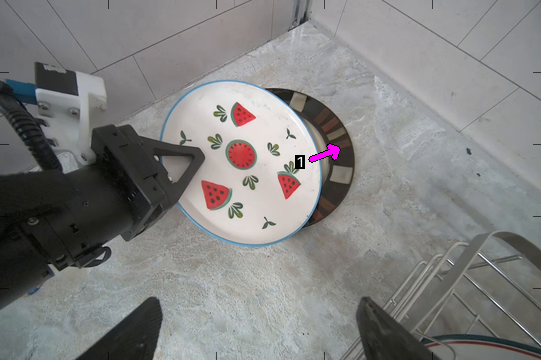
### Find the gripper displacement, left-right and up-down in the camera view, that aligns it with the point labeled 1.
You'd go 0.120 metres to the right and 0.006 metres up.

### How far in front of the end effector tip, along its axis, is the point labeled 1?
0.230 metres.

